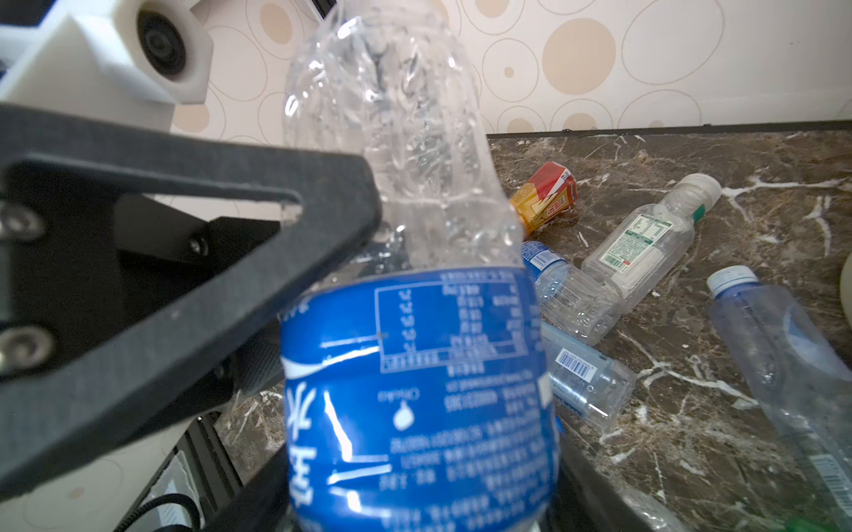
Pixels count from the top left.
Operator: If the blue-capped bottle at (400, 370) were moved to exactly where the blue-labelled bottle at (581, 305) is, would it look smaller in the photo?
Robot: yes
Operator: If the image's left-right axis were kept as is, which side of the blue-capped bottle at (400, 370) would the white-labelled bottle at (649, 242) be on: left or right?
Robot: right
Operator: If someone said the blue-labelled bottle at (581, 305) is to the right of the blue-capped bottle at (400, 370) in this photo, would they be wrong?
Robot: no
Operator: In a depth map where nearer surfaces are rendered brighter, which of the blue-labelled bottle at (581, 305) or the blue-capped bottle at (400, 370) would appear darker?
Robot: the blue-labelled bottle
